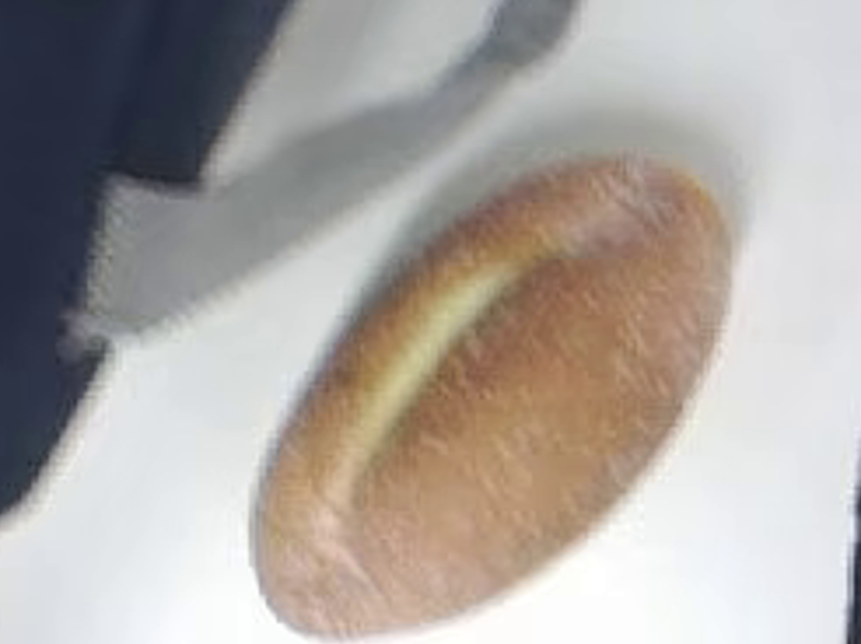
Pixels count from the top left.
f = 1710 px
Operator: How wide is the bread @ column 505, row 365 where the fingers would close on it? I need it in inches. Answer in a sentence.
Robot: The bread @ column 505, row 365 measures 2.3 in across.
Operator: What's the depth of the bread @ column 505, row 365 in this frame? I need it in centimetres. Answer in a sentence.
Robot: The estimated depth of the bread @ column 505, row 365 from the camera is 30.6 cm.
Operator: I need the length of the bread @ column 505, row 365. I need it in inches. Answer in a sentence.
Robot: Lengthwise, the bread @ column 505, row 365 comes in at around 4.6 in.
